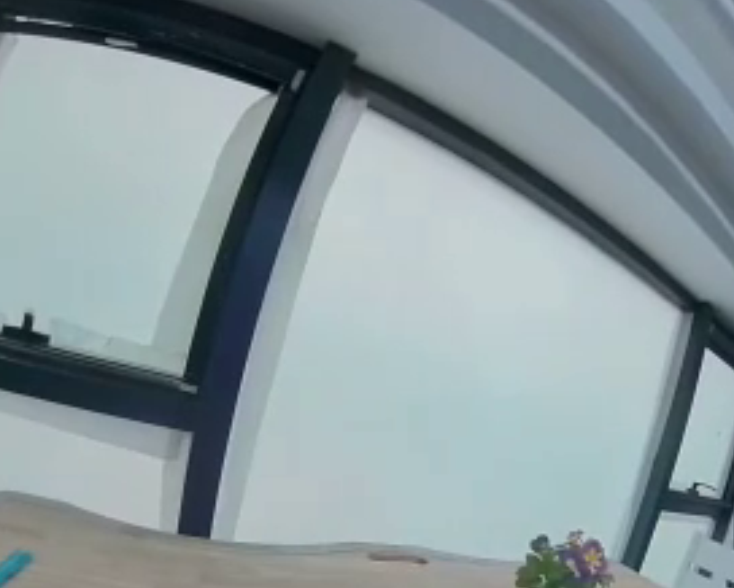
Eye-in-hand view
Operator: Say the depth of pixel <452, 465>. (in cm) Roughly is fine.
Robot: roughly 107 cm
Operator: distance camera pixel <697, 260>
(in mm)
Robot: roughly 1179 mm
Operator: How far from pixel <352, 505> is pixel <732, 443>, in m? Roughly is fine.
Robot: roughly 2.12 m
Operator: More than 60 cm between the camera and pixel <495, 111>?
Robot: yep
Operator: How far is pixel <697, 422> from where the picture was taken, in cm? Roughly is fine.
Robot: roughly 145 cm
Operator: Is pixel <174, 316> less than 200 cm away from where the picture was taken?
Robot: yep
